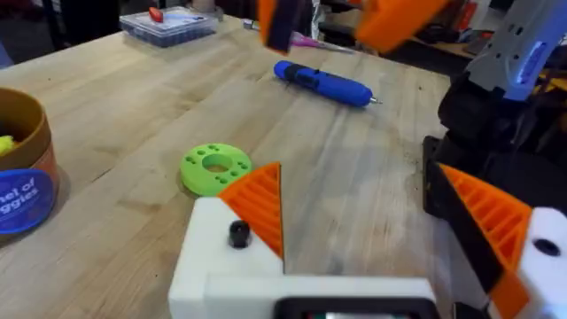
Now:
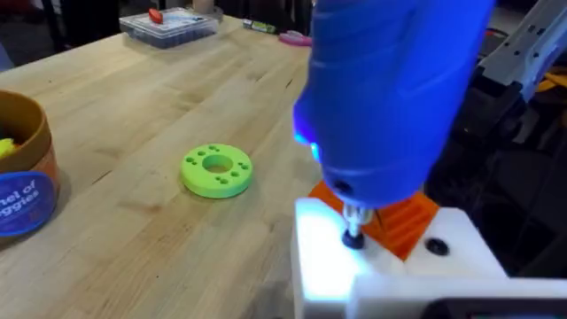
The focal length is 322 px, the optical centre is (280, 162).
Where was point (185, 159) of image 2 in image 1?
[185, 159]
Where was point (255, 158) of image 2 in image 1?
[255, 157]
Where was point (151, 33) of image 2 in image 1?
[152, 31]
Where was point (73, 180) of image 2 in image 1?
[73, 178]
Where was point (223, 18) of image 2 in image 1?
[224, 17]
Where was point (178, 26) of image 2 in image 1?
[178, 25]
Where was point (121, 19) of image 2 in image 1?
[121, 18]
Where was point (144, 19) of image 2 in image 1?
[145, 17]
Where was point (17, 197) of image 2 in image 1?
[16, 194]
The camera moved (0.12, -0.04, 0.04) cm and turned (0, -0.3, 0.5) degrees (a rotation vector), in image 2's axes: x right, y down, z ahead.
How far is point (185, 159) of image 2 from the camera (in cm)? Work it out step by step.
In image 1: (185, 159)
Lens distortion: small
Without the rotation = (185, 159) rotated by (0, 0.3, -0.5) degrees = (187, 160)
Disparity in x = 187 - 185 = 2 px, too small to triangulate
Estimated depth ≈ 40.0 cm
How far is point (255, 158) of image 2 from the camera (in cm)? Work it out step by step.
In image 1: (255, 157)
Lens distortion: small
Without the rotation = (255, 157) rotated by (0, 0.3, -0.5) degrees = (257, 157)
Disparity in x = 257 - 255 = 2 px, too small to triangulate
Estimated depth ≈ 45.8 cm
